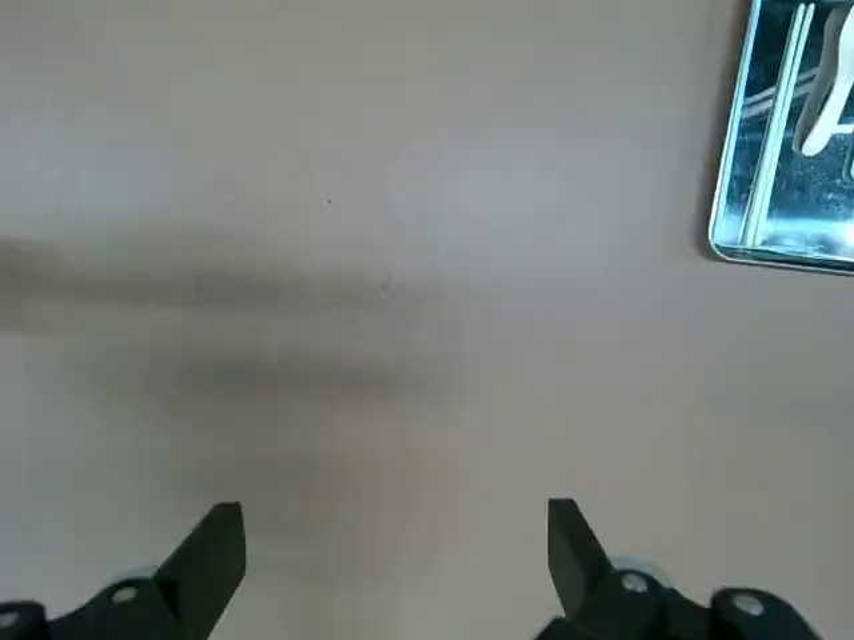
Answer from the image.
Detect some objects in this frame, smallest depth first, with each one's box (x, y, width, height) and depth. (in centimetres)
- white plastic utensil: [793, 7, 58, 146]; 49.5 cm
- clear glass tray: [709, 0, 145, 273]; 51.3 cm

